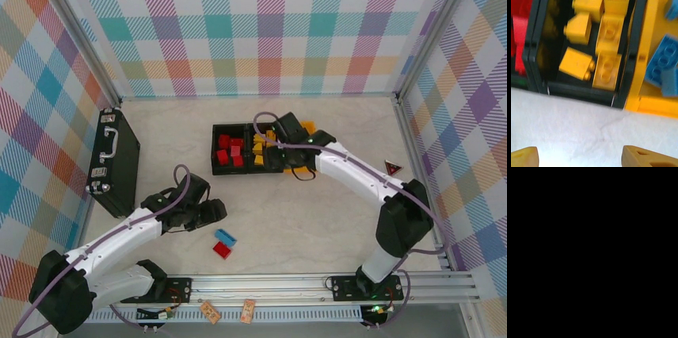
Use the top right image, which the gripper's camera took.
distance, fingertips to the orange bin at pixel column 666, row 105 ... 14 cm.
